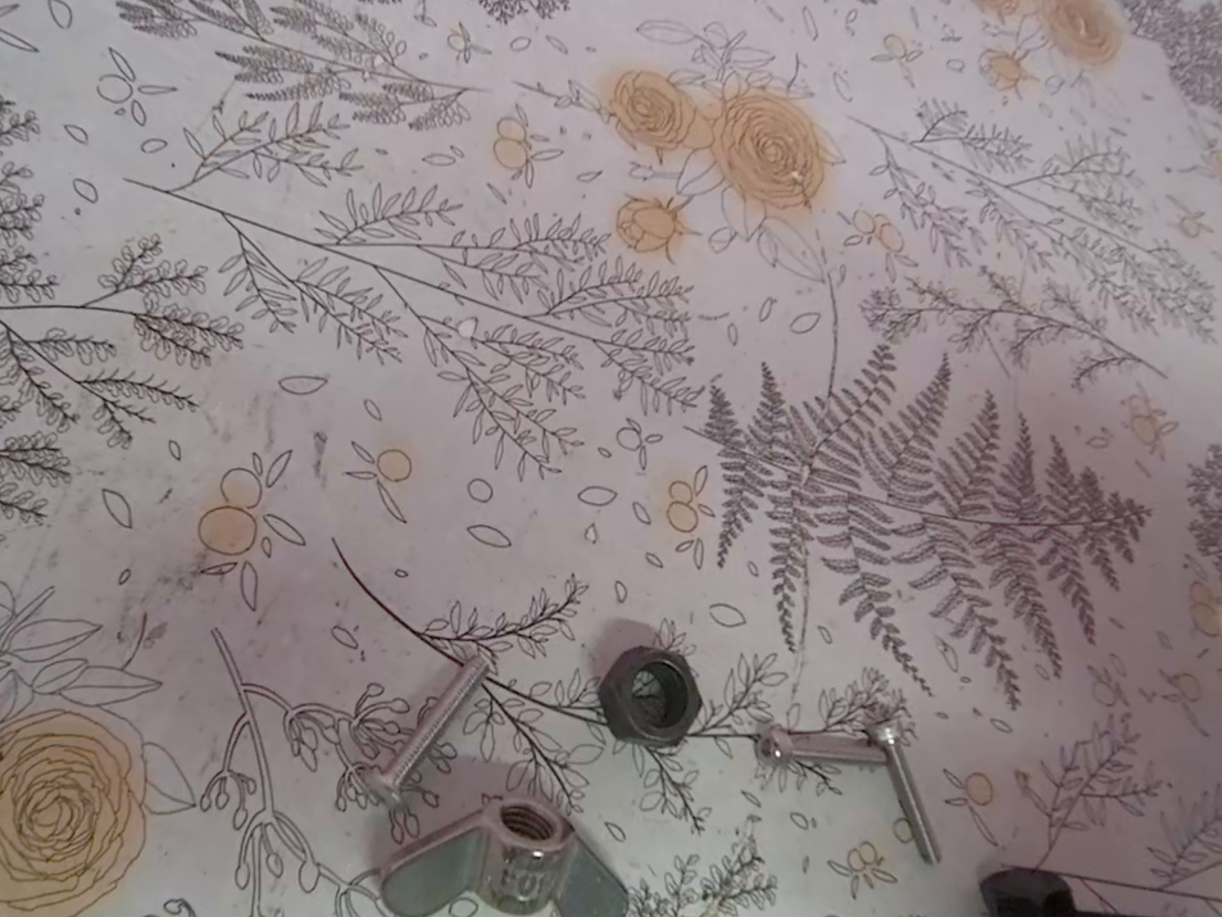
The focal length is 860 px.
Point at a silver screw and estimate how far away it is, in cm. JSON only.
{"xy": [378, 781], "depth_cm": 18.7}
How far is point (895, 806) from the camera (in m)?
0.23
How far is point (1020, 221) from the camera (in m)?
0.30
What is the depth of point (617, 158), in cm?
26.1
